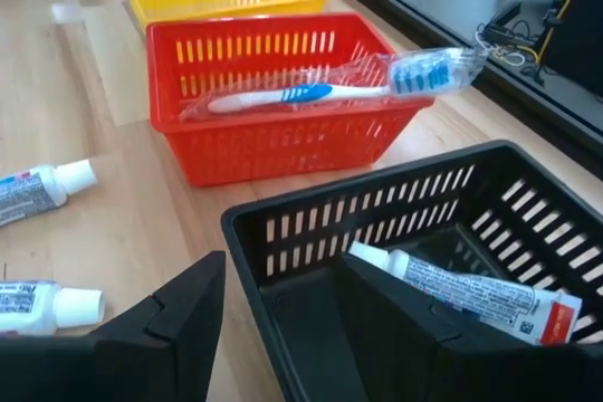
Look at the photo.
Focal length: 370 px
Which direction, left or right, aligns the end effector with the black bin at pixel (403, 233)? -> right
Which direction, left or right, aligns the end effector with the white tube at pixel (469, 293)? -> right
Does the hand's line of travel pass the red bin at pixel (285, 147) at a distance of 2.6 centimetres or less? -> yes
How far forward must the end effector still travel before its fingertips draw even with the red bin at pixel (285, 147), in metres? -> 0.105 metres
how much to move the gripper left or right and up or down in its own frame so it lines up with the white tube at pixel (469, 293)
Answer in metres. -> right 0.085 metres / down 0.038 metres
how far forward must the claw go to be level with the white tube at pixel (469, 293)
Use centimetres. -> 4.1 centimetres
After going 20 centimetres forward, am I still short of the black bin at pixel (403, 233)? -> no
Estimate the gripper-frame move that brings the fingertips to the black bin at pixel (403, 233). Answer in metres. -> right 0.070 metres / down 0.028 metres / forward 0.081 metres
